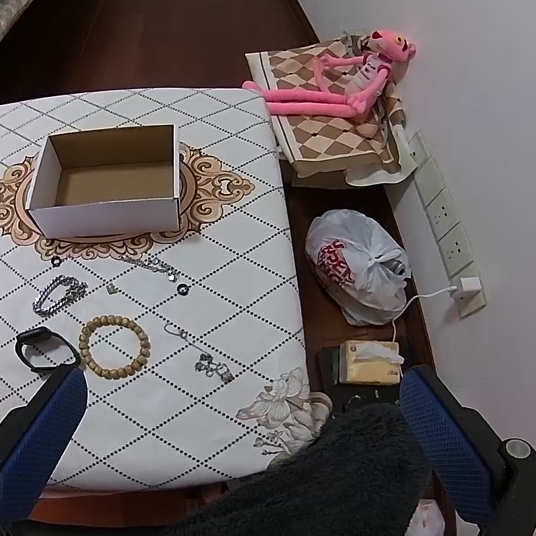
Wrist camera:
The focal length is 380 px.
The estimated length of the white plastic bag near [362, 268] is 31.4 centimetres.
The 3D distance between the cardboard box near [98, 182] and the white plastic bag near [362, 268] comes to 54.9 centimetres.
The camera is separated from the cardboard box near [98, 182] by 48.2 centimetres.
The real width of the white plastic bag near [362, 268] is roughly 19.3 centimetres.
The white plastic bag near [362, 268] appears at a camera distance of 77.0 centimetres.
